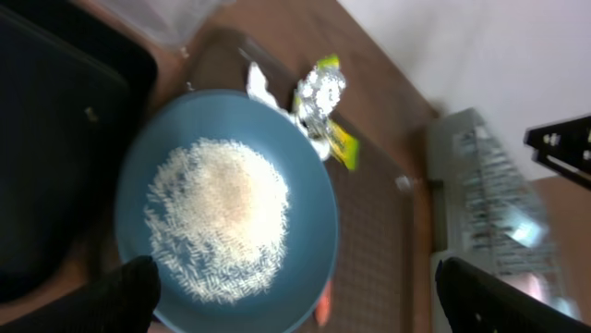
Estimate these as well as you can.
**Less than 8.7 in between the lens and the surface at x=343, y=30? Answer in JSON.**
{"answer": false}

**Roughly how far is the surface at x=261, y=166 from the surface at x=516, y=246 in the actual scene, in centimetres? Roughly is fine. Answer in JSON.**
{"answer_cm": 62}

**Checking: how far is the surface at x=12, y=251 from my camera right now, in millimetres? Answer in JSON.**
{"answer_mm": 175}

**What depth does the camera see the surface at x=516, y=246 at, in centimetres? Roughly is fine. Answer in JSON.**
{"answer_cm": 63}

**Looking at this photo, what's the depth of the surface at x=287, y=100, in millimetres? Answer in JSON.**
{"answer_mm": 382}

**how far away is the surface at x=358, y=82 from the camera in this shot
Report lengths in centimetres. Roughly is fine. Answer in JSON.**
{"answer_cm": 53}

